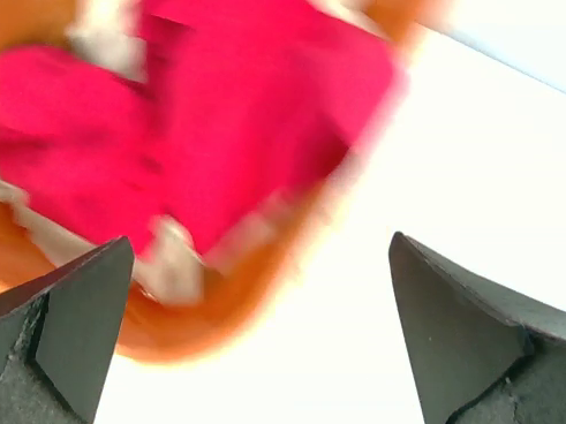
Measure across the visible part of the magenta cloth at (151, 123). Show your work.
Real size ~ 26.8 cm
Opposite edges: (40, 213), (306, 1)
Size in pixels = sqrt((306 - 40)**2 + (213 - 1)**2) = 340 px
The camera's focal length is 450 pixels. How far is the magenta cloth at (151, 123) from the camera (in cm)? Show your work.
Distance from the camera = focal length * real size / size in pixels = 450 * 26.8 / 340 = 35.5 cm
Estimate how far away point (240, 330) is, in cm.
27.9
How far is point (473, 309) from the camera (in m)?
0.09
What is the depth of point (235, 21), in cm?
36.5
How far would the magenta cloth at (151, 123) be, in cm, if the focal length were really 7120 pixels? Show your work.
Distance from the camera = focal length * real size / size in pixels = 7120 * 26.8 / 340 = 561.2 cm
